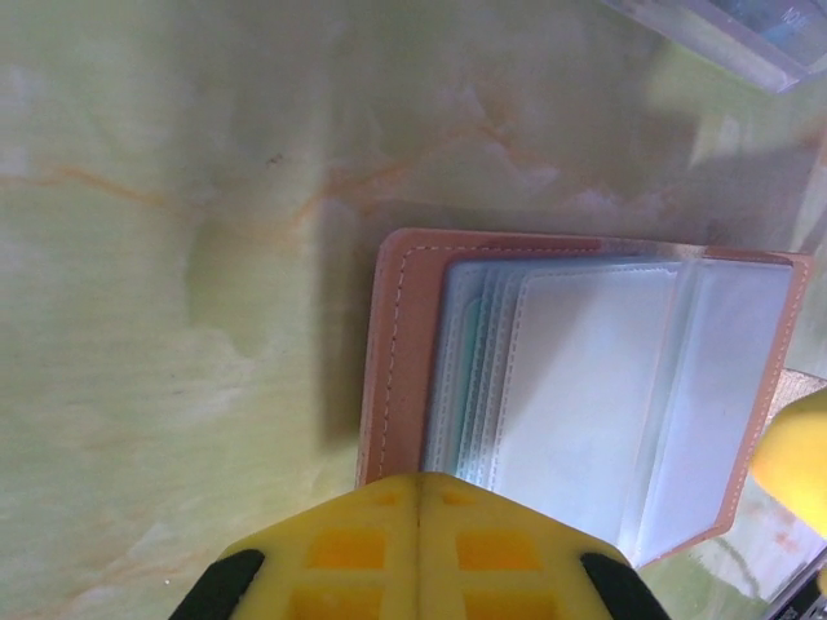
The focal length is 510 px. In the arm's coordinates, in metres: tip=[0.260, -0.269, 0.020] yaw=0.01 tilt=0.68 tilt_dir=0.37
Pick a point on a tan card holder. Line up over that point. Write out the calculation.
Tan card holder: at (403, 349)
Going straight down, the gripper lands at: (419, 468)
Gap right in the image ≈ -0.003 m
Gap up in the image ≈ 0.024 m
Image right, in the arm's axes = (cos(yaw), sin(yaw)) = (cos(0.01), sin(0.01)) = (1.000, 0.010)
Image up, in the arm's axes = (-sin(yaw), cos(yaw)) = (-0.010, 1.000)
Move = gap right × image right + gap up × image up = -0.003 × (1.000, 0.010) + 0.024 × (-0.010, 1.000) = (-0.003, 0.024) m
Goal = tip + move = (0.260, -0.269) + (-0.003, 0.024) = (0.257, -0.245) m
Length of the move = √((-0.003)² + 0.024²) = 0.024 m
Lined up to begin with (within 0.02 m)? 0.024 ≥ 0.02, so no
